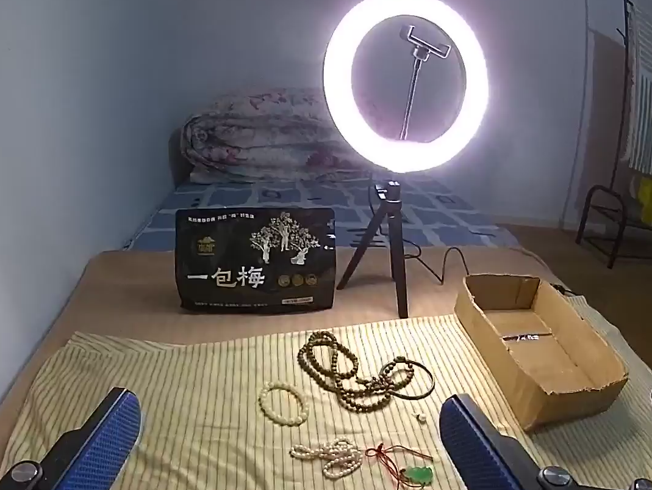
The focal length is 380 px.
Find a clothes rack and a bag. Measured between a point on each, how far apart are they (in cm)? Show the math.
Clothes rack: at (601, 210), depth ≈ 148.9 cm
Bag: at (262, 259), depth ≈ 53.5 cm
Offset in the image plane ≈ 181.1 cm
Depth offset = 148.9 - 53.5 = 95.4 cm
Distance = √(offset in the image plane² + depth offset²) = √(181.1² + 95.4²) = 204.7 cm
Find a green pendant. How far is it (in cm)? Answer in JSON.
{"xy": [422, 475], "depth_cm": 31.0}
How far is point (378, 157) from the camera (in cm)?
47.2
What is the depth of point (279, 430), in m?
0.367
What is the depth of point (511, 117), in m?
1.578
